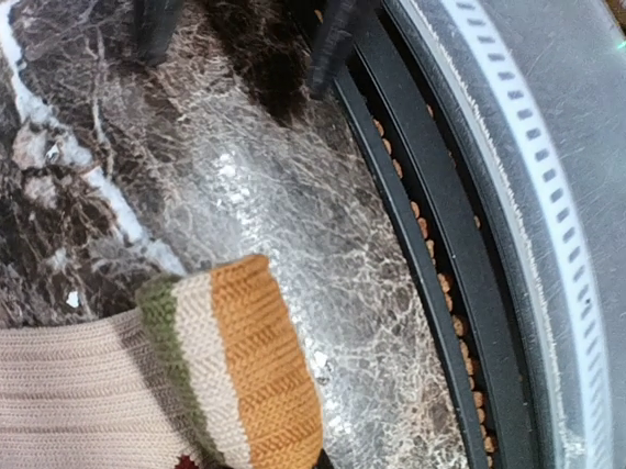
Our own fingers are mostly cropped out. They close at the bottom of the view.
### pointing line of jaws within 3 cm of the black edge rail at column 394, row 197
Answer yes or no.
no

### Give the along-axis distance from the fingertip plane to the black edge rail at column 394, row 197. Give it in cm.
about 5.8 cm

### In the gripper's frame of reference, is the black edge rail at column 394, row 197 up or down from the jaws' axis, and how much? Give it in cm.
up 5.9 cm

